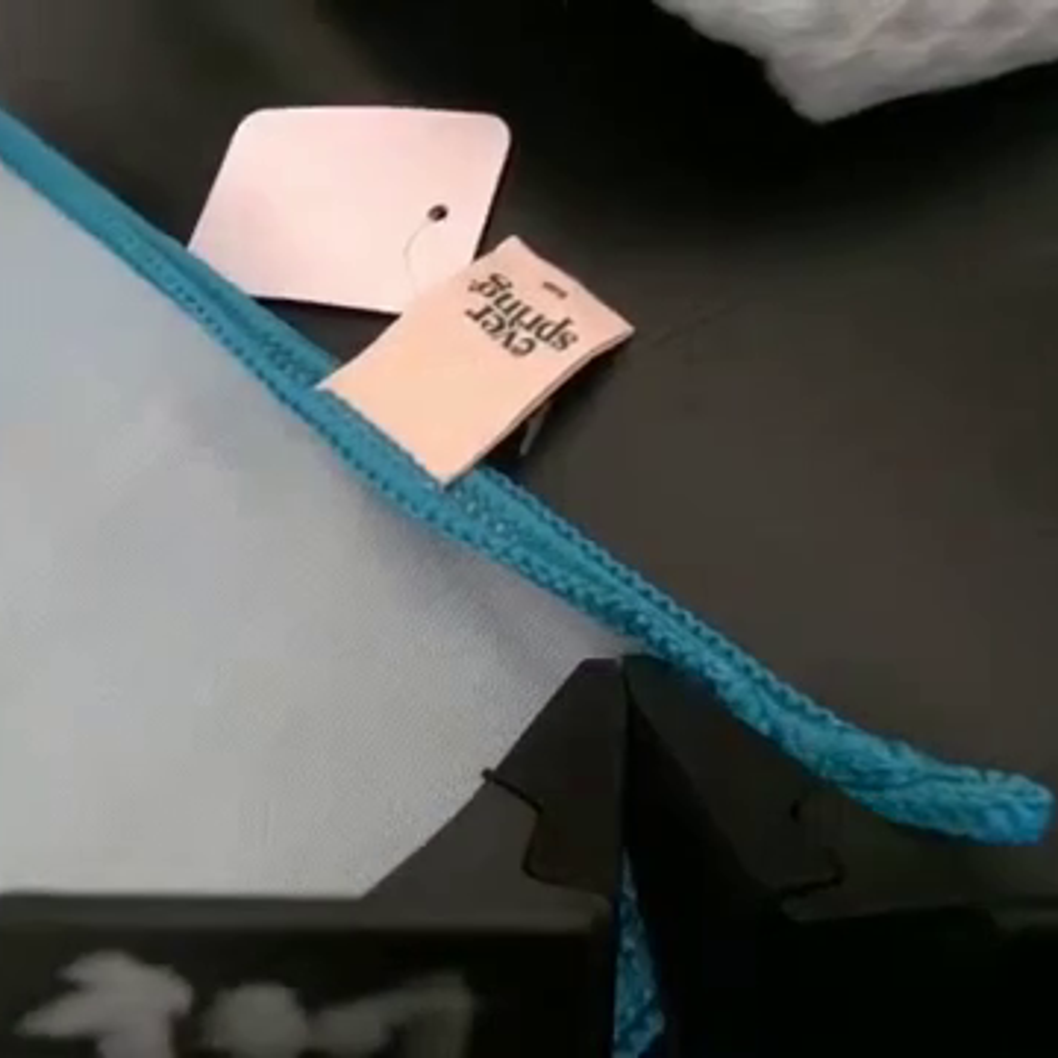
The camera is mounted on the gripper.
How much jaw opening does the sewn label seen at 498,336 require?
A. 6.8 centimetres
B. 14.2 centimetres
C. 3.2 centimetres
C.
